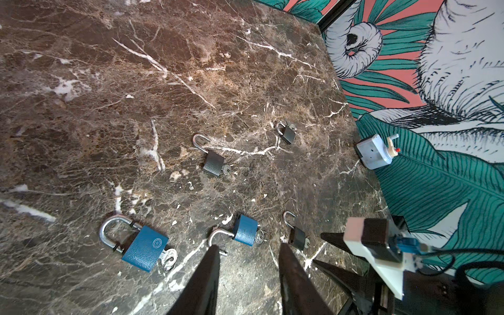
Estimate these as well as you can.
- After rotating the image 360 degrees, does the tiny dark padlock at (298, 240) appear to the left of the large blue padlock at (146, 251)?
- no
- Counting sideways only, which of the silver shackle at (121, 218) or the tiny dark padlock at (298, 240) sits farther from the right side of the frame?
- the silver shackle
- Is the pixel column number of the silver shackle higher than that of the image's centre column?
- no
- Turned upside down by a half turn, would the image show the large blue padlock at (146, 251) in its left half?
- no
- Cutting a taut straight cable from the camera to each object, which object, the silver shackle or the tiny dark padlock at (298, 240), gets the shorter cable?
- the silver shackle
- In a depth visualization where nearer surfaces are drawn brighter, which would appear brighter, the silver shackle or the tiny dark padlock at (298, 240)?
- the silver shackle
